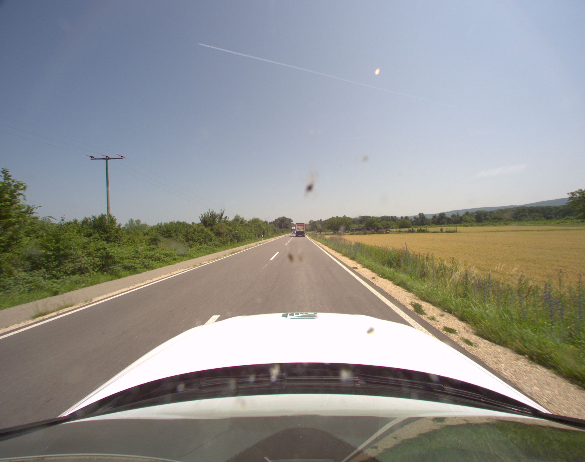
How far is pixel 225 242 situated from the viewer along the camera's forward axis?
27.3 metres

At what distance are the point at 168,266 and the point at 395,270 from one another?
12.5m

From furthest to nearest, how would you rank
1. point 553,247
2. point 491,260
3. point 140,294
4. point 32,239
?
1. point 553,247
2. point 491,260
3. point 32,239
4. point 140,294

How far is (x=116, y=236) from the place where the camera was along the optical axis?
25.4 meters

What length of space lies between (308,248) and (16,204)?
52.2 ft

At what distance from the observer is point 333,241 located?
75.8ft

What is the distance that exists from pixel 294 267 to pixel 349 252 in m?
4.44

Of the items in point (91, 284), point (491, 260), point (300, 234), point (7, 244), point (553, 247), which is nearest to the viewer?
point (7, 244)

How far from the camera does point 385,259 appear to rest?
9906 millimetres

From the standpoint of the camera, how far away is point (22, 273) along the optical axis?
7.25 meters

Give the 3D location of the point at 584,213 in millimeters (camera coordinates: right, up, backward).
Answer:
(90474, 4997, -68872)

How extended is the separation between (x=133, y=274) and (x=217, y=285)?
288 inches

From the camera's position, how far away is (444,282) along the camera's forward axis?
591 cm

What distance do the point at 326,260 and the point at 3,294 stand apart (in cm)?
1142

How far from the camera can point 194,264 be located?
1324cm

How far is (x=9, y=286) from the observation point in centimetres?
693

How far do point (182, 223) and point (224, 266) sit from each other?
37.6m

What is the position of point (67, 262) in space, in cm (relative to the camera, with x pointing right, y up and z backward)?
(-951, -134, -907)

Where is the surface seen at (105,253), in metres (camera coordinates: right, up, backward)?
(-8.78, -1.07, -10.09)

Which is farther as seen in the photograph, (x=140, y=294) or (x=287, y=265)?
(x=287, y=265)

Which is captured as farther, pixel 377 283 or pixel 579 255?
pixel 579 255

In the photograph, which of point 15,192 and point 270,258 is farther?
point 270,258

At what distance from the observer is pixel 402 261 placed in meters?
8.92
